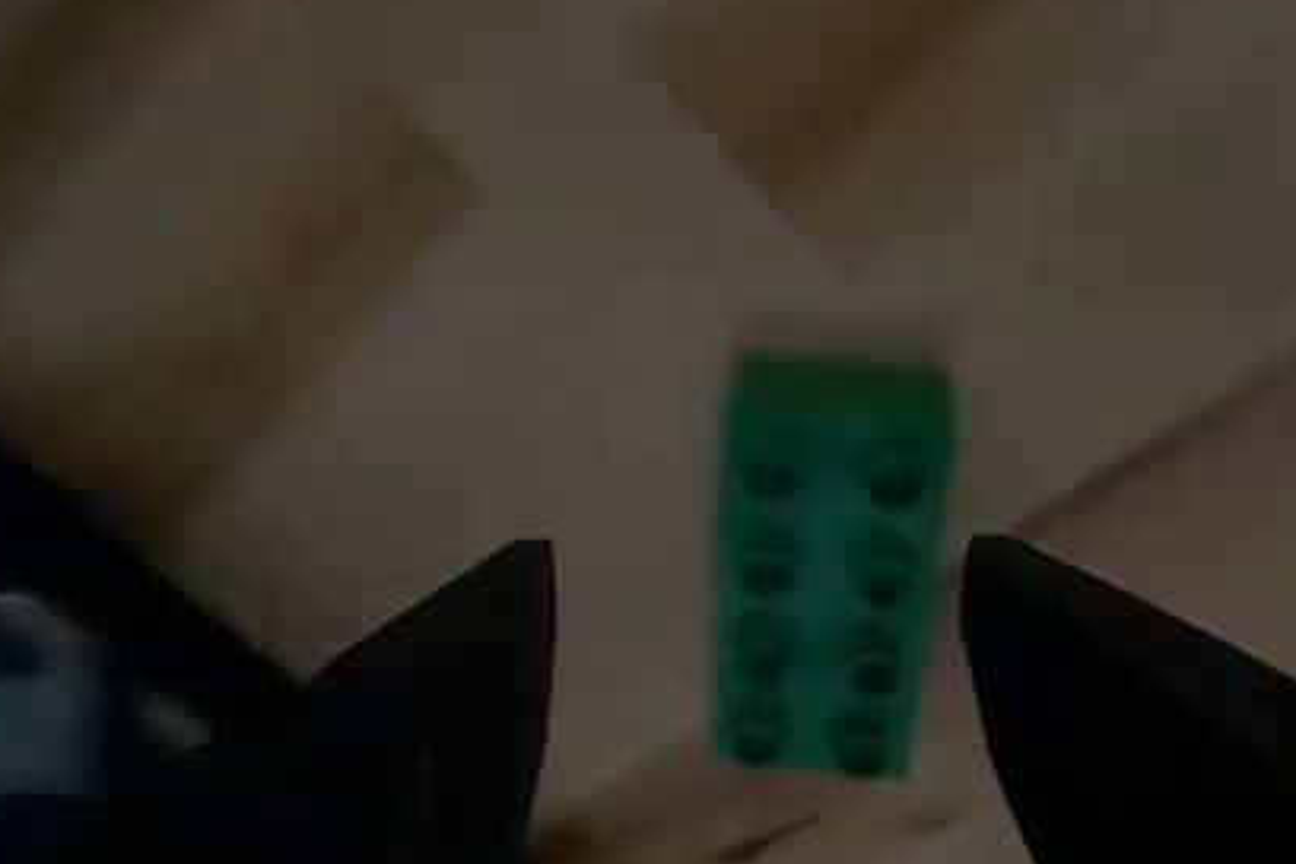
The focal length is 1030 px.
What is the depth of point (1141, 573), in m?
0.16
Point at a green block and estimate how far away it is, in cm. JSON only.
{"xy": [833, 567], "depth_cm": 14.9}
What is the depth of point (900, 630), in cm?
15.2
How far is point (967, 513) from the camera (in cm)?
16.4
